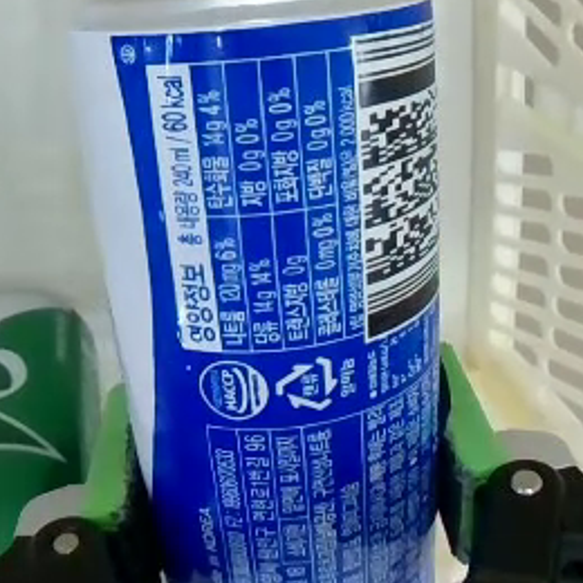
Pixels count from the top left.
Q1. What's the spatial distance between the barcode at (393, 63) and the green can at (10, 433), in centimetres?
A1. 15

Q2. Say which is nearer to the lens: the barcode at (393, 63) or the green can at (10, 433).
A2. barcode

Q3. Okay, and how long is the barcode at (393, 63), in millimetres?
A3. 40

